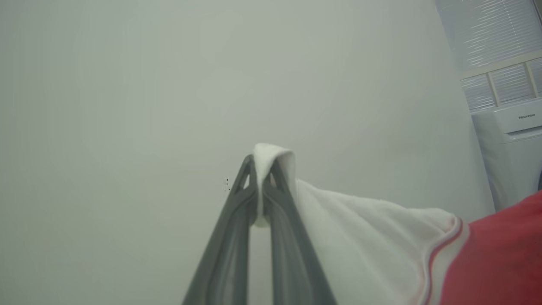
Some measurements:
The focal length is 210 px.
Q: Please tell me the depth of the spot at pixel x=105, y=181 as seen from the camera.
A: Maybe 0.459 m.
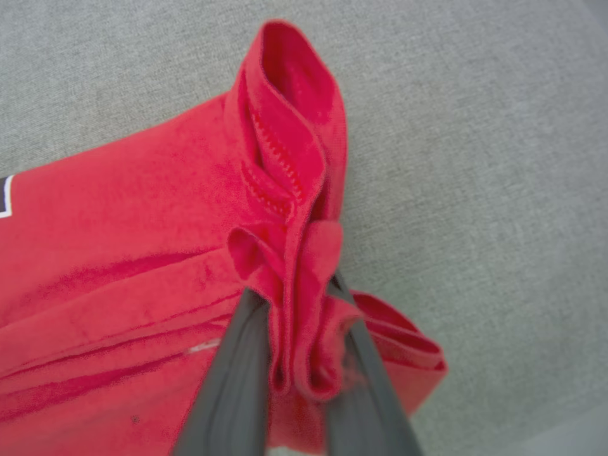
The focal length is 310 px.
Q: Please tell me the depth of the spot at pixel x=335, y=62 as seen from the camera.
A: Maybe 0.148 m.
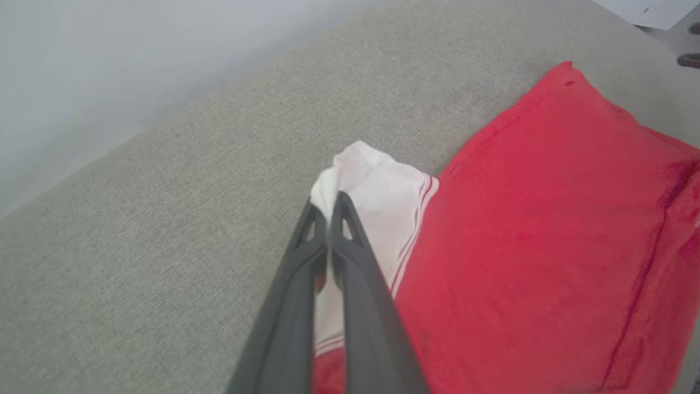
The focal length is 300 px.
Q: Please tell me the depth of the spot at pixel x=594, y=32 as seen from the camera.
A: Maybe 0.411 m.
